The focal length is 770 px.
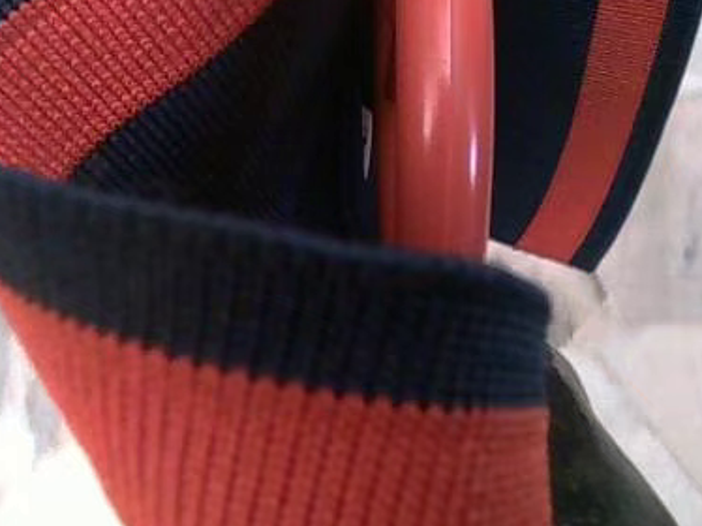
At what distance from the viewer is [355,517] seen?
2.11 inches

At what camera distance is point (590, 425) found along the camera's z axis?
0.07m

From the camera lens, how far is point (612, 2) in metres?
0.10

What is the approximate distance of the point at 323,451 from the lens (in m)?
0.05

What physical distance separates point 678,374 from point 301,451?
0.81 metres

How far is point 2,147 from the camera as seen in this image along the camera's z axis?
2.27 inches

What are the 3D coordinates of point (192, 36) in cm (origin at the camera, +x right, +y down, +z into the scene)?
(-1.3, -1.8, 6.1)

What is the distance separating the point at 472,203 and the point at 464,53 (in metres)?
0.01

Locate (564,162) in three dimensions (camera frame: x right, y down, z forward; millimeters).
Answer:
(35, -17, 126)

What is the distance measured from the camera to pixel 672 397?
76.9cm

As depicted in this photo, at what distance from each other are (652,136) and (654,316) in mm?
748

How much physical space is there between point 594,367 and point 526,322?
2.535 feet

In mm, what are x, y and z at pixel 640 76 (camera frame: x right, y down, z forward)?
(43, -28, 113)

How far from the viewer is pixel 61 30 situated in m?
0.06

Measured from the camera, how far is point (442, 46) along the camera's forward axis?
61mm

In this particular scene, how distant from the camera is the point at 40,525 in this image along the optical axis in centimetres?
70.2

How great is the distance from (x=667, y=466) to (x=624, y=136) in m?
0.70
